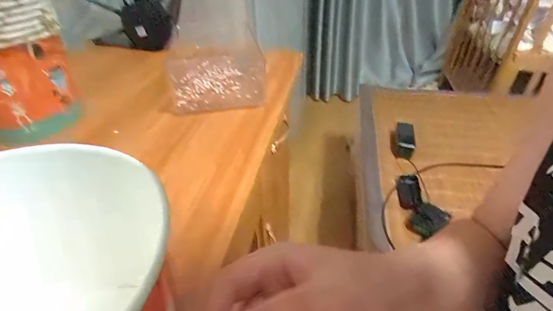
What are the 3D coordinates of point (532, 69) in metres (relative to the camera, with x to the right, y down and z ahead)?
(0.971, -0.327, 1.208)

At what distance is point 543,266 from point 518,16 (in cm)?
132.4

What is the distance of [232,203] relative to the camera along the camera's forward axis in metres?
0.355

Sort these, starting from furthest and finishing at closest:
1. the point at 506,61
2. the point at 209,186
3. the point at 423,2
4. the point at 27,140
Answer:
the point at 423,2 → the point at 506,61 → the point at 27,140 → the point at 209,186

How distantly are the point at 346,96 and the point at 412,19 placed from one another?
578 millimetres

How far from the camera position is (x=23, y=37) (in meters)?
0.386

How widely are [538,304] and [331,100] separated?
1.961 meters

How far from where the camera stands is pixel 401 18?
1803mm

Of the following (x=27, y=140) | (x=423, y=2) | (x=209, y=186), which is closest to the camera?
(x=209, y=186)

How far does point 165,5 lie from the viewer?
0.698m

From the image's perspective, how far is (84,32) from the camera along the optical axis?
786mm

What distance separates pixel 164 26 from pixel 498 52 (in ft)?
4.068

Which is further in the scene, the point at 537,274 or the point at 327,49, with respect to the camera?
the point at 327,49

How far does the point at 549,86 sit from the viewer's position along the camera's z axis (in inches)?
47.16

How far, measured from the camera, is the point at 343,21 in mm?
1895

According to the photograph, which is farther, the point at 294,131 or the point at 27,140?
the point at 294,131

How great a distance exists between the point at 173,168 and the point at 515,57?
4.531ft

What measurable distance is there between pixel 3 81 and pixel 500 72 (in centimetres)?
149.2

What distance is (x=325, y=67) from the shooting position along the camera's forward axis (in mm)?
1969

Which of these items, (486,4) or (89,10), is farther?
(486,4)

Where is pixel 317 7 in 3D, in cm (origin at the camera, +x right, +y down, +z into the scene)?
(21.2, -75.8, 163.1)

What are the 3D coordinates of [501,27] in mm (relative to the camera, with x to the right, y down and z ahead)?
(899, -513, 1274)

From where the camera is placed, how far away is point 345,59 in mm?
2050
